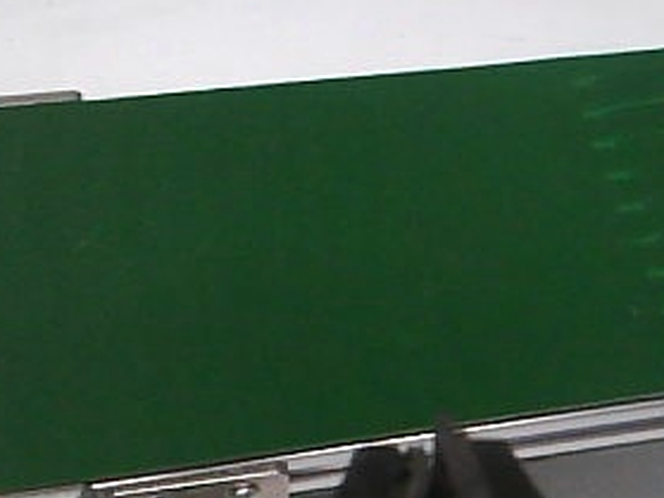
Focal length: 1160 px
1. depth of the point at 191,125
Answer in millimetres. Digits only.
405
2. Find the depth of the point at 136,48. Answer in millimetres. Digits only.
534
3. Let me know whether the point at 267,372 is farther from the camera than 640 mm.
No
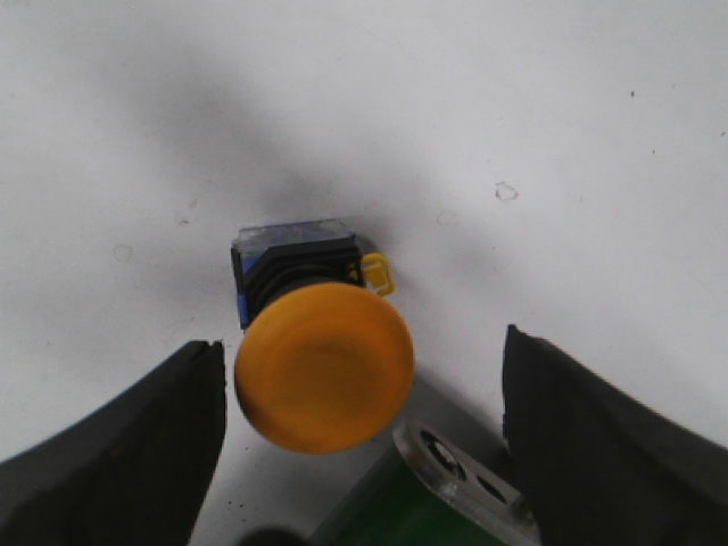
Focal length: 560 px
4. depth of the point at 58,356
Answer in millimetres. Digits only.
177
5. Find the depth of the point at 625,257. Answer in millimetres. Digits only.
217
6. Let me know whether the point at 704,296 is farther from the camera than 170 mm.
Yes
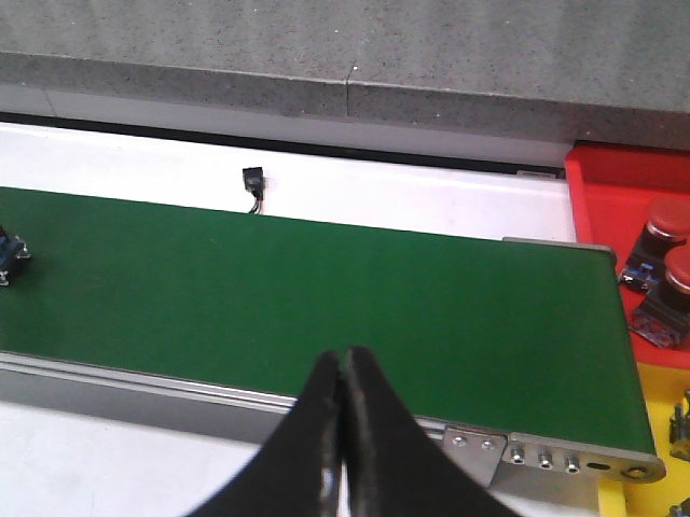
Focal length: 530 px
7. depth of the point at 589,377
Answer in millimetres. Digits only.
310
8. Find the depth of the point at 197,75. Answer in millimetres. Digits only.
535
9. Let me know whether the point at 493,97 is farther from the camera than 360 mm.
Yes
